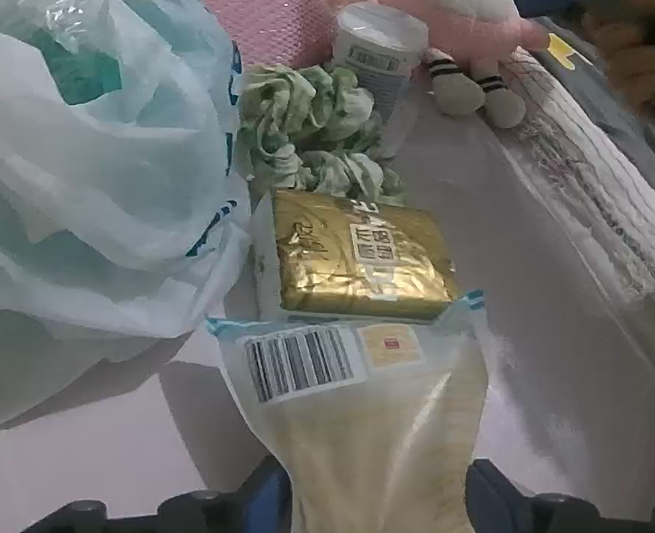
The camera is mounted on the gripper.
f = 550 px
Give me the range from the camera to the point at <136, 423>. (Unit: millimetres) 159 millimetres
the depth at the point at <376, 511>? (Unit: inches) 5.0 inches
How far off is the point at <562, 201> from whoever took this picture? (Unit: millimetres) 322 millimetres
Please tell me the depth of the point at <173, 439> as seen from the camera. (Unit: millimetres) 161 millimetres
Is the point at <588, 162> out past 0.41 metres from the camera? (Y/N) N
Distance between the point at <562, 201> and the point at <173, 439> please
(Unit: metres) 0.269 metres
